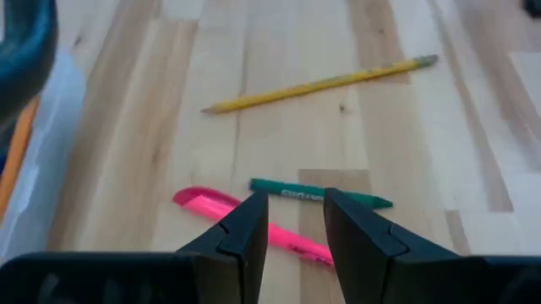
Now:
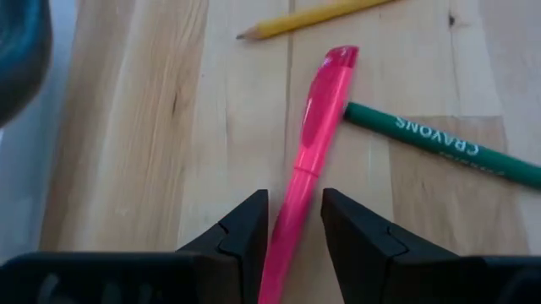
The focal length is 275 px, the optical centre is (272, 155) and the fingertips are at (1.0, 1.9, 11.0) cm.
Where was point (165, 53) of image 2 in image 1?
[150, 121]
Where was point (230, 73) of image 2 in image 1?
[195, 136]
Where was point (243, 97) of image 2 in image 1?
[203, 153]
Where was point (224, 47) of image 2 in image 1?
[192, 118]
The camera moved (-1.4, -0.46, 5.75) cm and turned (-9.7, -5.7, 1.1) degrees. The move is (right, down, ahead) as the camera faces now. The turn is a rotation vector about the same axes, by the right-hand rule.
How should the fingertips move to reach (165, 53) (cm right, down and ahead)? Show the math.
Match in image 1: (150, 121)
Lens distortion: small
With the camera's turn undone = (150, 121) rotated by (9.7, 5.7, -1.1) degrees = (177, 77)
Disparity in y = 77 − 53 = 24 px
Pixels from centre = 77 − 155 = -78 px
Depth = (focal length × move down − pixels from centre × move ahead) ÷ disparity = (275 × (-0.46) − (-78) × 5.75) ÷ 24 = (-126.5 − (-448.5)) ÷ 24 = 322 ÷ 24 = 13.4 cm
Right of the camera = (x − centre x) × depth ÷ focal length = (165 − 272) × 13.4 ÷ 275 = -5.2 cm
Down from the camera = (y − centre y) × depth ÷ focal length = (53 − 155) × 13.4 ÷ 275 = -5.0 cm
From the fingertips = (right, down, depth) − fingertips = (-5.2, -5.0, 13.4) − (1.0, 1.9, 11.0) = (-6.2, -6.9, 2.4) cm
Between the fingers? no
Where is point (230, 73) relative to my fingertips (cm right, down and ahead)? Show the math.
Match in image 1: (195, 136)
Lens distortion: small, but the parallax is too slight for a reliable depth
Depth by eye ≈ 13.0 cm
Right of the camera = (x − centre x) × depth ÷ focal length = (230 − 272) × 13.0 ÷ 275 = -2.0 cm
Down from the camera = (y − centre y) × depth ÷ focal length = (73 − 155) × 13.0 ÷ 275 = -3.9 cm
From the fingertips = (right, down, depth) − fingertips = (-2.0, -3.9, 13.0) − (1.0, 1.9, 11.0) = (-3.0, -5.8, 2.0) cm
Between the fingers? no
